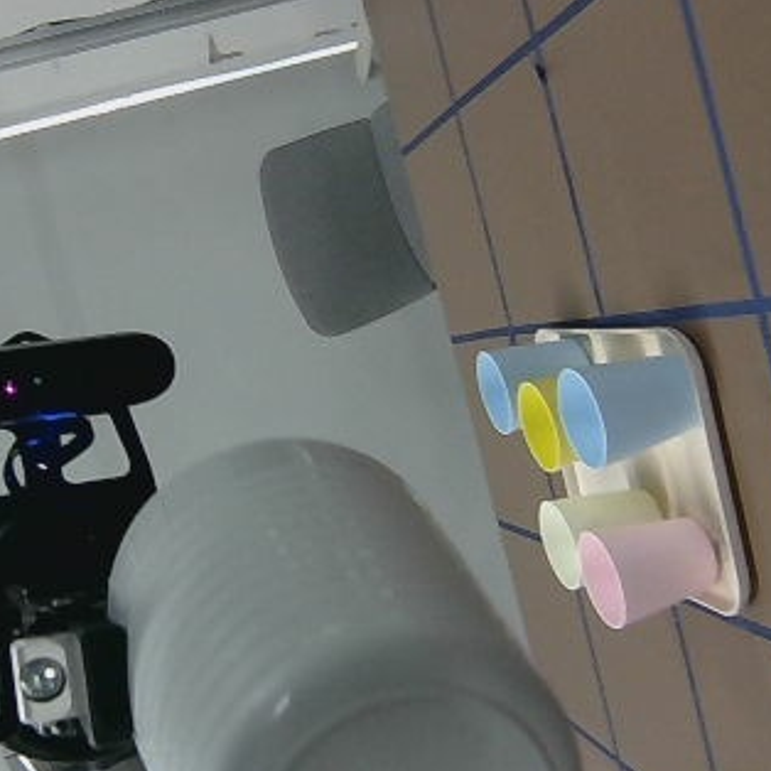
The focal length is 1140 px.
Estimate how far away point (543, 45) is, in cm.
92.3
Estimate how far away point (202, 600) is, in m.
0.206
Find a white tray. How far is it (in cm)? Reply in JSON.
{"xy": [681, 470], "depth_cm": 87.6}
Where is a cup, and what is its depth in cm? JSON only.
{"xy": [642, 568], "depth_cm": 84.3}
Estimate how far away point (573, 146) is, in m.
0.917
